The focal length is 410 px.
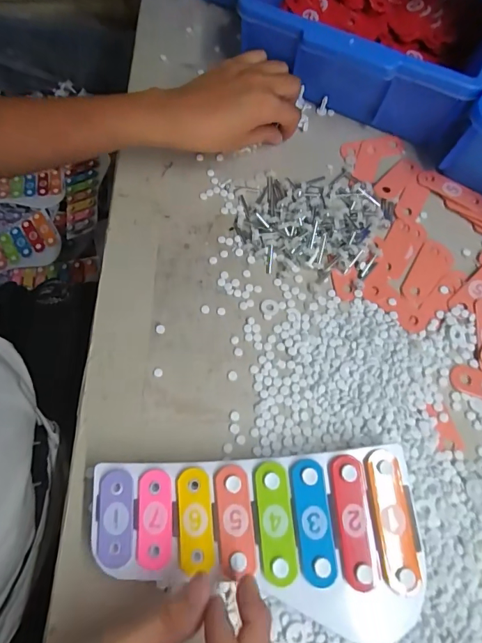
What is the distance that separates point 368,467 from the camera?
319 mm

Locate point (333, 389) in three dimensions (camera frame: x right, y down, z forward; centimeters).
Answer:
(7.8, 5.3, 36.2)

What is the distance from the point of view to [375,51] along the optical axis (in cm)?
34.1

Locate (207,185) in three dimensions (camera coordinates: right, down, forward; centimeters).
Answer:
(-3.5, -14.5, 41.1)

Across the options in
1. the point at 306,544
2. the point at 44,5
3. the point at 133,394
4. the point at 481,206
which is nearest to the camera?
the point at 306,544

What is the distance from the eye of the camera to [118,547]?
0.297 meters

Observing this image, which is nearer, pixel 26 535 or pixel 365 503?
pixel 365 503

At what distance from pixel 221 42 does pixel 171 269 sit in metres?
0.298

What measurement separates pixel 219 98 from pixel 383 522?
35.2 centimetres

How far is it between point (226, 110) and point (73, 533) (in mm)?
365

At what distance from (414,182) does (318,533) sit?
0.333 metres

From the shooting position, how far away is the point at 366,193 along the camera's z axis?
40.7 centimetres

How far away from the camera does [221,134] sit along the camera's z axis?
0.354 m

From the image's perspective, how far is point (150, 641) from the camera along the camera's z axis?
23.9 centimetres

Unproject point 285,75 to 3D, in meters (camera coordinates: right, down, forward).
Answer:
(0.043, -0.237, 0.363)

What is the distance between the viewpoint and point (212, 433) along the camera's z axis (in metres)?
0.350

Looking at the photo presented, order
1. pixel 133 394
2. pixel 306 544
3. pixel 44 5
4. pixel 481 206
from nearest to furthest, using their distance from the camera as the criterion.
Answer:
pixel 306 544 → pixel 133 394 → pixel 481 206 → pixel 44 5

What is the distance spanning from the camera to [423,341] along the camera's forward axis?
0.375 metres

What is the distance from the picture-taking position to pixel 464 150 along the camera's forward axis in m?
0.372

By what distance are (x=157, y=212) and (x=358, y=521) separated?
30.7 cm

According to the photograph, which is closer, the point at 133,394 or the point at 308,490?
the point at 308,490

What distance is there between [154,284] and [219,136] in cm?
15.1

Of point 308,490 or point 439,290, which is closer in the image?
point 308,490
